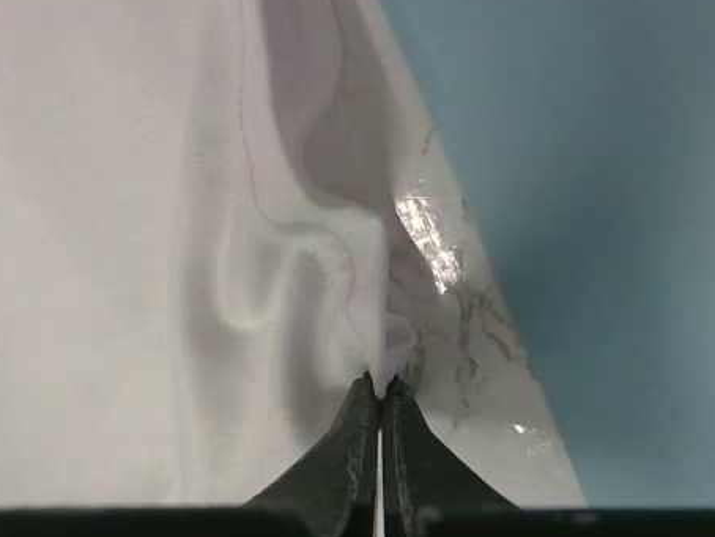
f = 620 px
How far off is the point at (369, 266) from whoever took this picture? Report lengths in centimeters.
14.2 cm
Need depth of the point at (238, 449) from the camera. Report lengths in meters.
0.177 m
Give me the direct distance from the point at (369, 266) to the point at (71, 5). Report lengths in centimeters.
9.5 cm
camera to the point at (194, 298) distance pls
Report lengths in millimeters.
166 mm
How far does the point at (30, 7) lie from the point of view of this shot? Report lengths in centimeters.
15.9 cm
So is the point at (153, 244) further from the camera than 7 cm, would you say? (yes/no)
Yes
